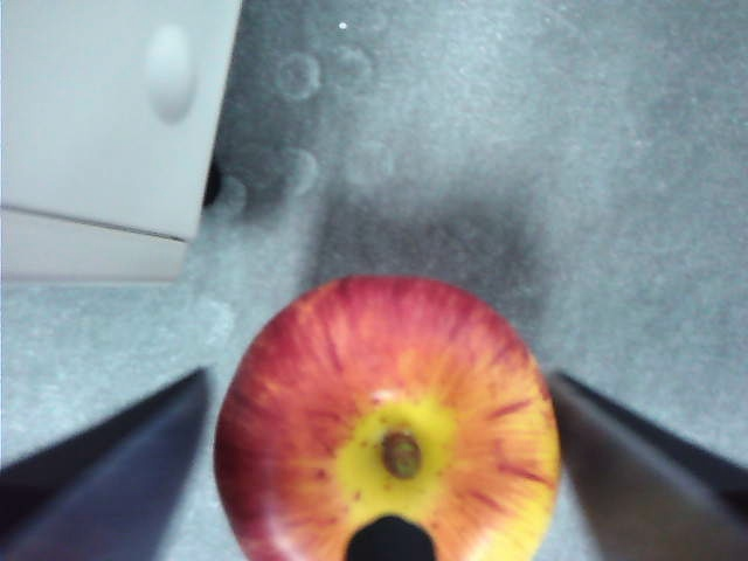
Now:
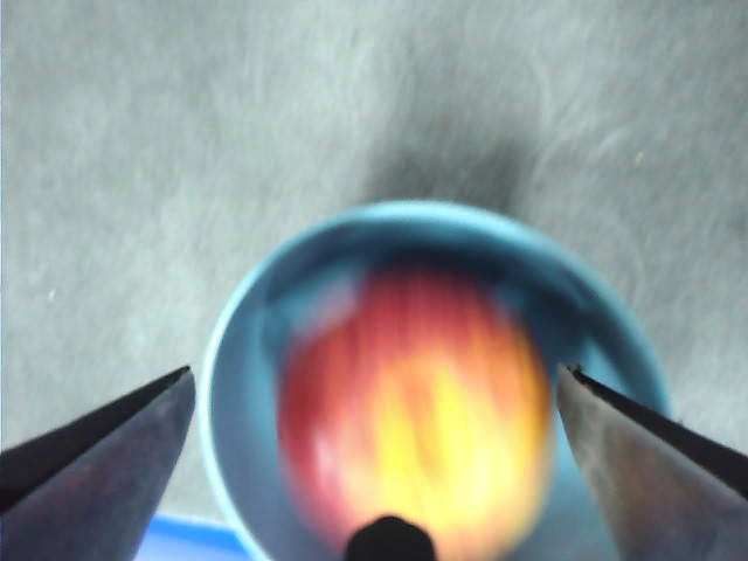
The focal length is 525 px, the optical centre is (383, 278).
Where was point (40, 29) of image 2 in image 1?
out of view
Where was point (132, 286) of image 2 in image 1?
out of view
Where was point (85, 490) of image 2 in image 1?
on the gripper
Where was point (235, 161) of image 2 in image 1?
out of view
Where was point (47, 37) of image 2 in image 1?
out of view
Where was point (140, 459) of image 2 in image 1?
on the gripper
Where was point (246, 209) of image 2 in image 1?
out of view
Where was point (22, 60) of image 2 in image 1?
out of view
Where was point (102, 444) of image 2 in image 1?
on the gripper
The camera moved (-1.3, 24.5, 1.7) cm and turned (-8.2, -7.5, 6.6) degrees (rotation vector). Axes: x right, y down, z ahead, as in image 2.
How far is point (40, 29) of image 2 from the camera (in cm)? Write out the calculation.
In image 1: out of view, so can't triangulate
Depth by eye ≈ 21.2 cm
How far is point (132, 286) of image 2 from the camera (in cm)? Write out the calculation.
In image 1: out of view, so can't triangulate
Depth by eye ≈ 21.8 cm
